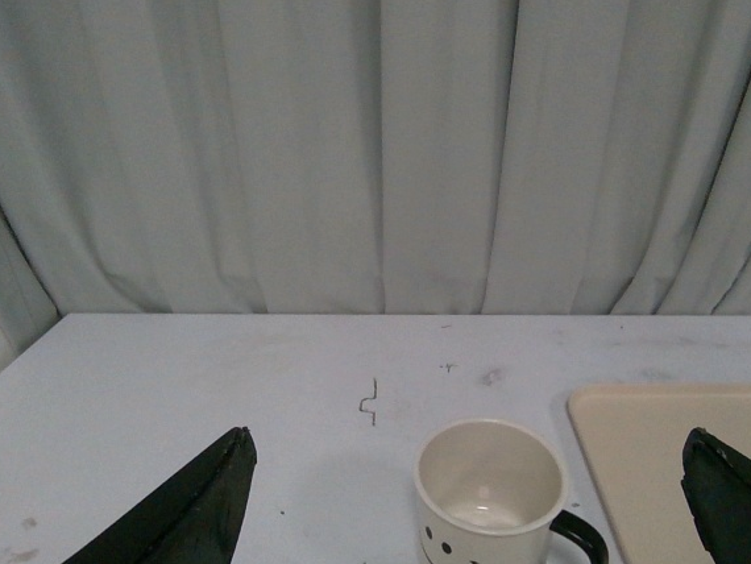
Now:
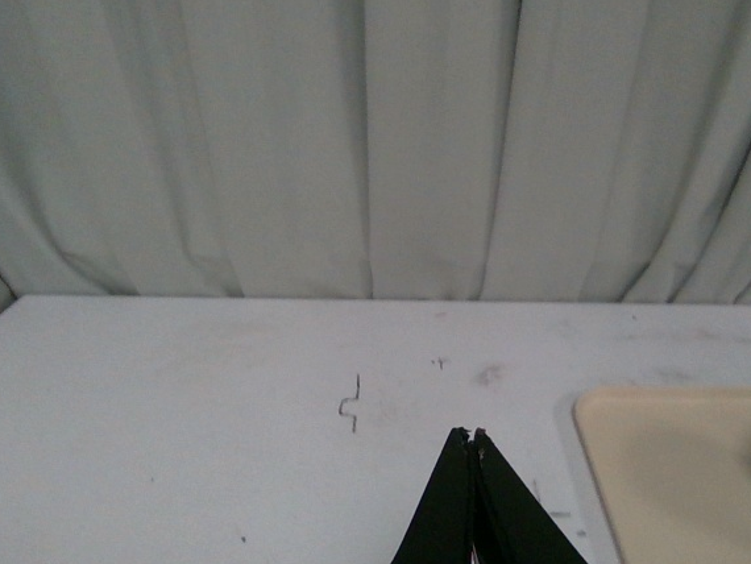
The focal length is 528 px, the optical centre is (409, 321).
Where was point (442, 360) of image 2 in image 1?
[449, 365]
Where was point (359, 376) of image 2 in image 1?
[375, 379]
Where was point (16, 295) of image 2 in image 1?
[61, 314]
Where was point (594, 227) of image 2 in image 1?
[582, 245]
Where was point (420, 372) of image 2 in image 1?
[430, 375]
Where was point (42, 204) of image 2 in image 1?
[93, 231]
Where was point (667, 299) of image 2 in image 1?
[651, 311]
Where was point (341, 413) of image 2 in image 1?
[362, 410]
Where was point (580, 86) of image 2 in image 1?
[565, 124]
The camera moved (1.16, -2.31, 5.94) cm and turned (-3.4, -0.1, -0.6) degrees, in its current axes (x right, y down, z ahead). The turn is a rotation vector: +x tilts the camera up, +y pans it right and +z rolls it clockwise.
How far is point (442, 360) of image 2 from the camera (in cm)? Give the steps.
Match in image 1: (449, 365)
Lens distortion: small
Corrected for the turn = (449, 365) rotated by (3.4, 0.1, 0.6) degrees = (450, 334)
Shift in y = 334 - 360 = -26 px
Pixels from centre = 334 - 321 = 13 px
Depth = (focal length · move down - pixels from centre · move ahead) / shift = (528 · (-2.31) - 13 · 5.94) / (-26) = (-1219.68 - 77.22) / (-26) = -1296.9 / (-26) = 49.9 cm
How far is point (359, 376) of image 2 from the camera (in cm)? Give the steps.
Match in image 1: (375, 379)
Lens distortion: small
Corrected for the turn = (375, 379) rotated by (3.4, 0.1, 0.6) degrees = (376, 347)
Shift in y = 347 - 376 = -29 px
Pixels from centre = 347 - 321 = 26 px
Depth = (focal length · move down - pixels from centre · move ahead) / shift = (528 · (-2.31) - 26 · 5.94) / (-29) = (-1219.68 - 154.44) / (-29) = -1374.12 / (-29) = 47.4 cm
